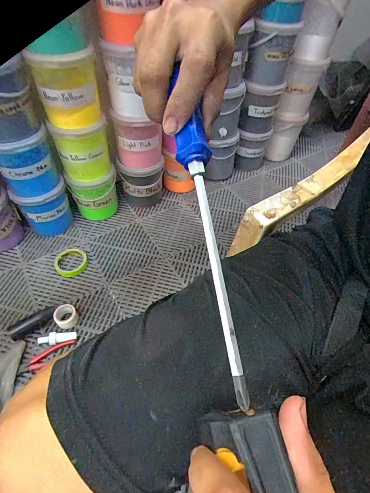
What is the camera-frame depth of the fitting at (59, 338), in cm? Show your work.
Edge pixels: (37, 342), (76, 332)
Physical size across the line of sight ~ 10.5 cm
Size in the image = sqrt((76 - 37)**2 + (342 - 332)**2) = 40 px
Focal length ~ 280 px
Distance = focal length * physical size / size in the image = 280 * 10.5 / 40 = 73.5 cm
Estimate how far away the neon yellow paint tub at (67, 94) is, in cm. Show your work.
Edge pixels: (65, 54), (64, 130)
Physical size across the line of sight ~ 20.1 cm
Size in the image = sqrt((65 - 64)**2 + (130 - 54)**2) = 76 px
Distance = focal length * physical size / size in the image = 280 * 20.1 / 76 = 74.1 cm
